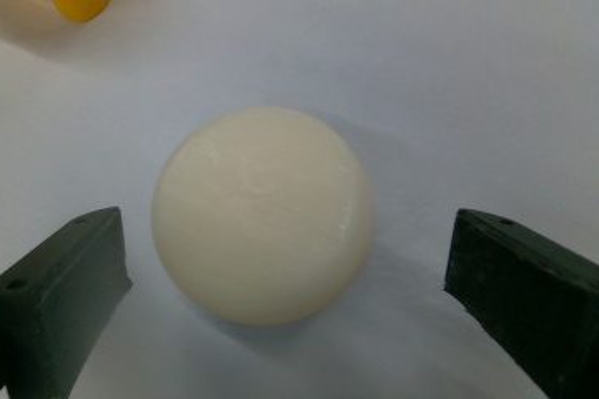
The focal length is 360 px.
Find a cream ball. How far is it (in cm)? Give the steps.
Location: (262, 215)
Opposite edges: (262, 107), (262, 325)
Span in pixels = 325 - 107 = 218 px
True span ≈ 6.6 cm
Distance = focal length · true span / span in pixels = 360 · 6.6 / 218 = 10.9 cm
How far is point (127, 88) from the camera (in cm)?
16.7
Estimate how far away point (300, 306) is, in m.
0.10
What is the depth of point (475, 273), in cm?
8.5
